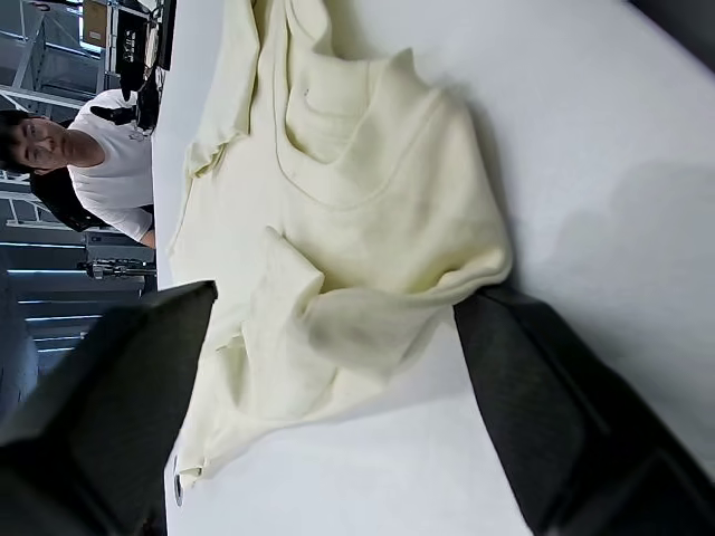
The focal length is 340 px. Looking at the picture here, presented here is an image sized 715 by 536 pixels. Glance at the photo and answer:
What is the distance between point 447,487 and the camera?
10.6 cm

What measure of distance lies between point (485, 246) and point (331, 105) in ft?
0.30

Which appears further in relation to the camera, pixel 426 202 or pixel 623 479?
pixel 426 202

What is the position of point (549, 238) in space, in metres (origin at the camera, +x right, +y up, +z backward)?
(0.047, 0.011, -0.083)

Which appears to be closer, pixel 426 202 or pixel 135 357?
pixel 135 357

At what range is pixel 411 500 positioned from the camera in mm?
116

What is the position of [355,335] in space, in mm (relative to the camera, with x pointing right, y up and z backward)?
(0, -13, -86)

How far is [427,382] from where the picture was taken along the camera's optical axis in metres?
0.10

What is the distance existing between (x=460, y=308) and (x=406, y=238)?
27mm

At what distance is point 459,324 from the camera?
3.14 inches

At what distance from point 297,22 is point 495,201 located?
5.56 inches

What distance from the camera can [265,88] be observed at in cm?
22.3

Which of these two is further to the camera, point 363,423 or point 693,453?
point 363,423

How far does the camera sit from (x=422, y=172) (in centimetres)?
9.1

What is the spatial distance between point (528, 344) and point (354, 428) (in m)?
0.10

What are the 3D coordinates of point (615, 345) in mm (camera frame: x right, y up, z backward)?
(57, -14, -75)

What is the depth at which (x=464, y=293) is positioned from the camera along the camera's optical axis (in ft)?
0.25

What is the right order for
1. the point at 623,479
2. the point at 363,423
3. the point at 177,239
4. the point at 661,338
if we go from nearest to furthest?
the point at 623,479 → the point at 661,338 → the point at 363,423 → the point at 177,239

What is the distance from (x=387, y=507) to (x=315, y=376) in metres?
0.06

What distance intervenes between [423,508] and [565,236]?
9.5cm

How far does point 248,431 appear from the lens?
218 mm

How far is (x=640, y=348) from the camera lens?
73 millimetres

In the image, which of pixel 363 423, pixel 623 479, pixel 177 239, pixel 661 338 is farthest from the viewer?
pixel 177 239
